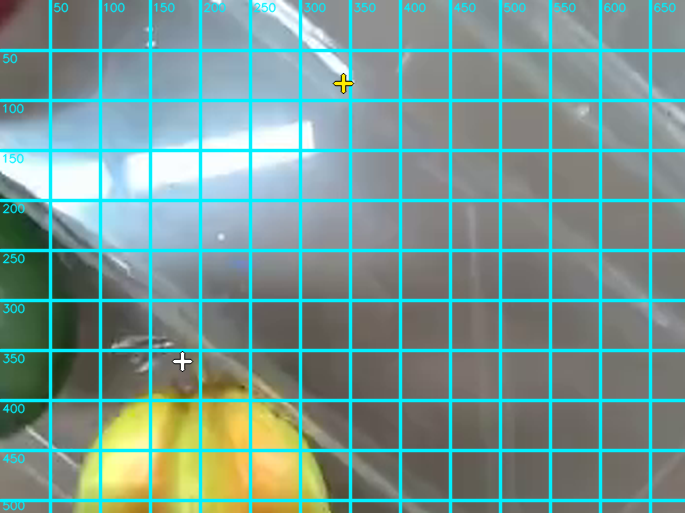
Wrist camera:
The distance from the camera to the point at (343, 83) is 271 mm.
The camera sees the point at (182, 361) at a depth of 271 mm.
